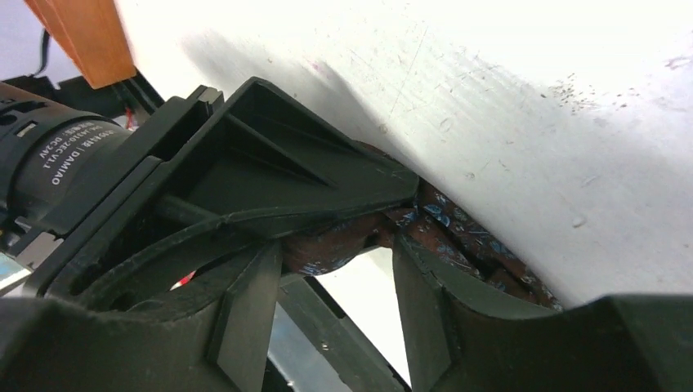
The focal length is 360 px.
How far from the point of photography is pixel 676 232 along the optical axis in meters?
0.093

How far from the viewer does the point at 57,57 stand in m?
0.458

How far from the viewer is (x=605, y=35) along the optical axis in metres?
0.083

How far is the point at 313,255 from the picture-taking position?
0.139 m

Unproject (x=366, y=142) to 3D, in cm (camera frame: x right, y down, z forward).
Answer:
(1.1, -2.5, 16.9)

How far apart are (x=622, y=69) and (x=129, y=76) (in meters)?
0.464

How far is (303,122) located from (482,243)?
0.290ft

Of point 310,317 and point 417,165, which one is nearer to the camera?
point 417,165

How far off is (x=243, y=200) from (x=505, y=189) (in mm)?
94

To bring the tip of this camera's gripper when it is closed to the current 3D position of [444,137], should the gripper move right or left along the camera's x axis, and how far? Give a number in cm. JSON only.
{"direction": "right", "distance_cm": 4.1}

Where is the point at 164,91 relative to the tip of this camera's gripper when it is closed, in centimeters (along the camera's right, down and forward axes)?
(-18.4, -12.6, 21.8)

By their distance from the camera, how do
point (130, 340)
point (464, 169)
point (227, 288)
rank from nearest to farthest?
point (130, 340) → point (227, 288) → point (464, 169)

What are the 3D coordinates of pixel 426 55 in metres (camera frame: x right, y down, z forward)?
(0.028, -0.048, 0.121)

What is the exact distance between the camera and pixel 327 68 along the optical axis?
162 millimetres

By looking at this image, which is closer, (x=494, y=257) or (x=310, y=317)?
(x=494, y=257)

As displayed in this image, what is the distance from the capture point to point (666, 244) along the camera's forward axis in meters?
0.096

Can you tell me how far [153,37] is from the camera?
0.308 meters

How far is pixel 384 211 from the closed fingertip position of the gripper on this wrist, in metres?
0.023

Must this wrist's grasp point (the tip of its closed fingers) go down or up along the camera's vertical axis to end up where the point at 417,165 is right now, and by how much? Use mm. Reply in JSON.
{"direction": "up", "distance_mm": 31}

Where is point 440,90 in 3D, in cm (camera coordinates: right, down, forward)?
(3.4, -3.7, 12.4)

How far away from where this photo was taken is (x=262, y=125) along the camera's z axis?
150 millimetres

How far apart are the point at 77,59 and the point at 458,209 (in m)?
0.456

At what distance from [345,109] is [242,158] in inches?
2.19

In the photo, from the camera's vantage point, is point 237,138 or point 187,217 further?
point 237,138

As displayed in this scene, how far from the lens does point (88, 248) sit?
95 mm

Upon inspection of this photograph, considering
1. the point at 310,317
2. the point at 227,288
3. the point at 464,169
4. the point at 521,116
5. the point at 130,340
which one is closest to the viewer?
the point at 130,340

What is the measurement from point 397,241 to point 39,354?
11.3cm
